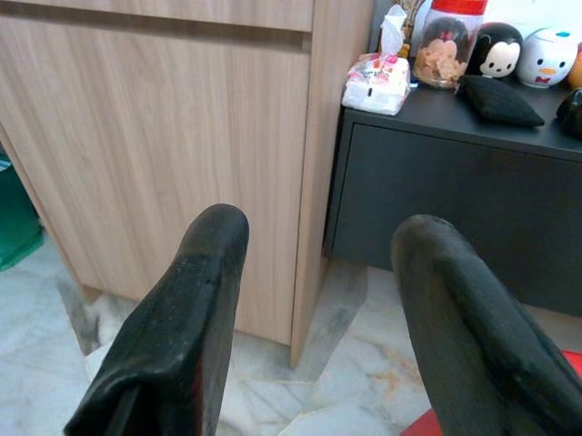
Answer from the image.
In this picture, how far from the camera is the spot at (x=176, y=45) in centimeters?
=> 45.8 cm
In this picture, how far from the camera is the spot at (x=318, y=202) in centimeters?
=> 63.5 cm
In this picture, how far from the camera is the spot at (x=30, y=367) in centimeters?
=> 82.9 cm
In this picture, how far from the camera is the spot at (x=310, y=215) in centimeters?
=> 57.5 cm
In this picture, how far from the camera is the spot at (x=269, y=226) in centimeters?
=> 60.6 cm
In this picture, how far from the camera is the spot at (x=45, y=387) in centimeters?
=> 79.8 cm
